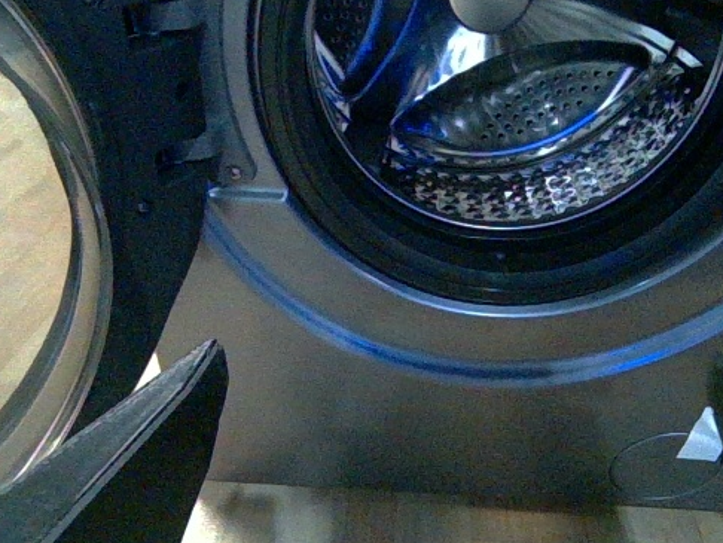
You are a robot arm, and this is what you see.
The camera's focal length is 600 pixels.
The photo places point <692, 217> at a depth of 45 cm.
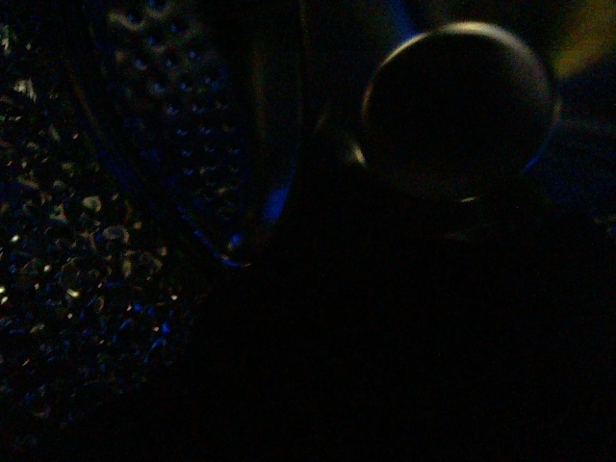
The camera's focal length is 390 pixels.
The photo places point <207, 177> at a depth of 31 cm.
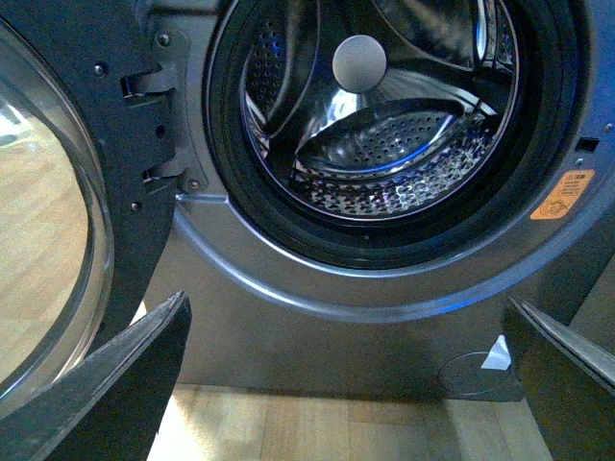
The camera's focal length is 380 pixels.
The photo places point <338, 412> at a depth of 66 cm.
